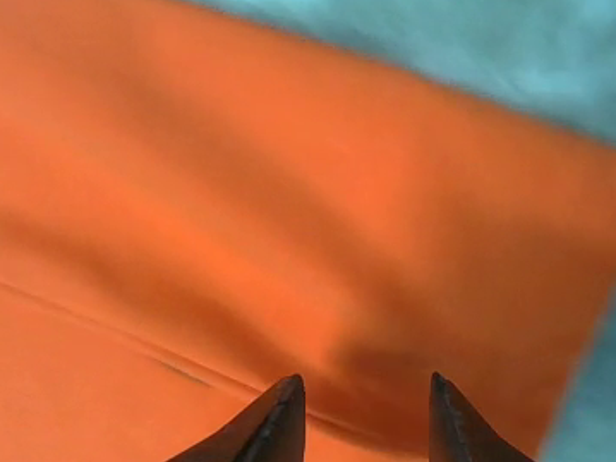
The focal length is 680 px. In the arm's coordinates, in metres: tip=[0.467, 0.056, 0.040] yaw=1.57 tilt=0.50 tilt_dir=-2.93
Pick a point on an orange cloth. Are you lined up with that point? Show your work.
Orange cloth: at (120, 206)
Spot straight below the gripper: (379, 345)
Offset right in the picture ≈ -0.063 m
Offset up in the picture ≈ 0.035 m
Picture right, in the arm's axes = (cos(yaw), sin(yaw)) = (cos(1.57), sin(1.57)) = (0.001, 1.000)
Picture up, in the arm's axes = (-sin(yaw), cos(yaw)) = (-1.000, 0.001)
Move = offset right · picture right + offset up · picture up = -0.063 · (0.001, 1.000) + 0.035 · (-1.000, 0.001) = (-0.035, -0.063) m
New position = tip + move = (0.467, 0.056) + (-0.035, -0.063) = (0.432, -0.007) m
Distance to move = √((-0.035)² + (-0.063)²) = 0.072 m
Lined up (within 0.02 m)? 0.072 ≥ 0.02, so no
